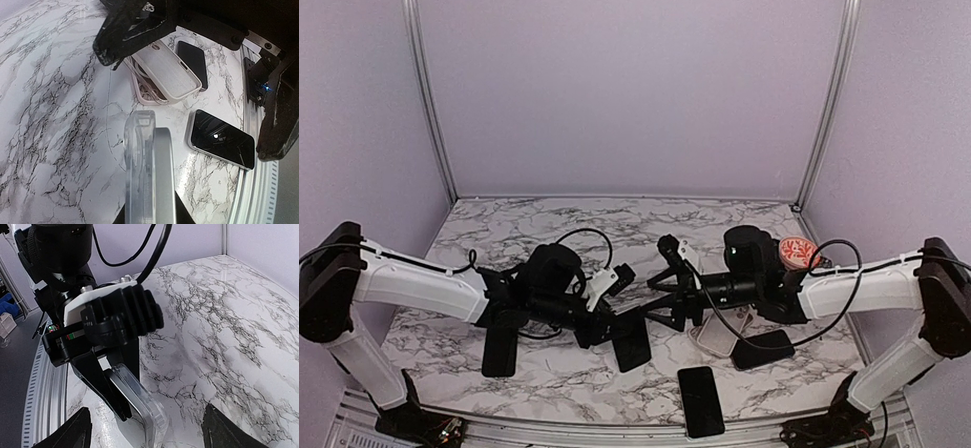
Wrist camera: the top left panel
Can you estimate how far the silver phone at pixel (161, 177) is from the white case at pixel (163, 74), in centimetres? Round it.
21
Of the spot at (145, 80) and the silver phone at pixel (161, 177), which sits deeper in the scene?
spot at (145, 80)
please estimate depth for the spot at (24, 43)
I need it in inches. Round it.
10
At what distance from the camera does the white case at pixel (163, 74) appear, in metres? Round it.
0.25
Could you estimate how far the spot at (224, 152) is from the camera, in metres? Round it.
0.23
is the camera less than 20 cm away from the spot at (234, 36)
yes
